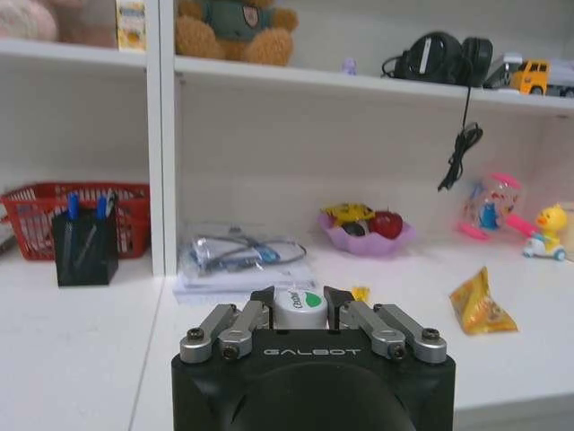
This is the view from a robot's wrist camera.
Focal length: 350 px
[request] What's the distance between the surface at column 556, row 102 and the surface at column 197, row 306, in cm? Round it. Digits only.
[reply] 76
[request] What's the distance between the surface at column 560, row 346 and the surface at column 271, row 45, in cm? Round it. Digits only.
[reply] 61
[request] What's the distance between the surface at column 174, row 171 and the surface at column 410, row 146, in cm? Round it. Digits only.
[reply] 61
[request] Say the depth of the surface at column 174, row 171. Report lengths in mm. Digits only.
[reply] 553
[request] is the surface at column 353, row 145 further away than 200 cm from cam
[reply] no
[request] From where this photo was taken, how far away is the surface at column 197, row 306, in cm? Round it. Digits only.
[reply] 50
